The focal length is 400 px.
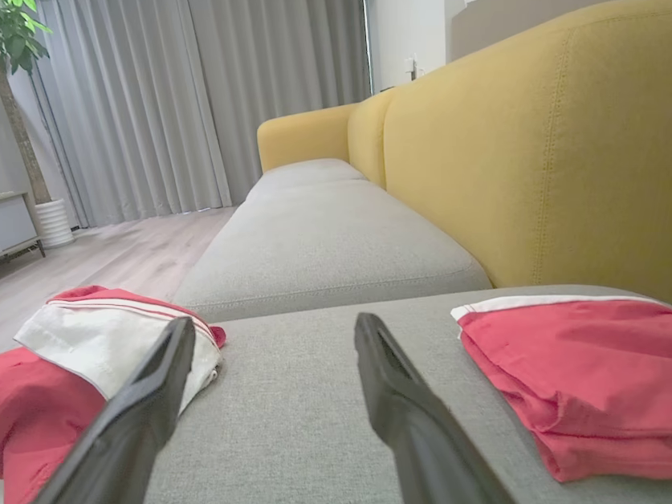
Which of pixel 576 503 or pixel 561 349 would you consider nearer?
pixel 576 503

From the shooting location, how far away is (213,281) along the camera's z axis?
677 millimetres

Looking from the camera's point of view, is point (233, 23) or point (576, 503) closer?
point (576, 503)

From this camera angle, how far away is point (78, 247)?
277.2 centimetres

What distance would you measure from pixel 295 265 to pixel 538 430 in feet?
1.653

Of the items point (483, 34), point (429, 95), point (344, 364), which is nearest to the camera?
point (344, 364)

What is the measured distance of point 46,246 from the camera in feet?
9.295

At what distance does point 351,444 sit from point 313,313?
234 mm

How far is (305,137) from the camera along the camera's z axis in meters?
2.767

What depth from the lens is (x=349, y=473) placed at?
8.90 inches

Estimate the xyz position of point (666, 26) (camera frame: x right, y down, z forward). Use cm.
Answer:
(39.5, -27.1, 55.1)

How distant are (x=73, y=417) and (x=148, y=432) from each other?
0.220 meters

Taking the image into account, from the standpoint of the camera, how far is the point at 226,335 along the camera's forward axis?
394mm

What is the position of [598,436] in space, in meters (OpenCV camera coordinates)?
(0.139, 0.098, 0.220)

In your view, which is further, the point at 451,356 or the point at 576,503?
the point at 451,356

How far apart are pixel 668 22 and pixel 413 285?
0.441 metres

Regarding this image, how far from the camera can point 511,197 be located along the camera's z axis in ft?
2.143

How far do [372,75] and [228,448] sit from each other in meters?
3.524

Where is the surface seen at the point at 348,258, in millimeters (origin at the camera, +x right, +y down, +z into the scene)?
(19, 11, 697)

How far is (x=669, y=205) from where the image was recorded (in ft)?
1.947

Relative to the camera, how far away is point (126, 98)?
3.370 m

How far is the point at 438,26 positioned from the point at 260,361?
6.032 feet

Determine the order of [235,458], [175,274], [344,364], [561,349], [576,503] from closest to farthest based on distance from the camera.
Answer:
[576,503] < [235,458] < [561,349] < [344,364] < [175,274]
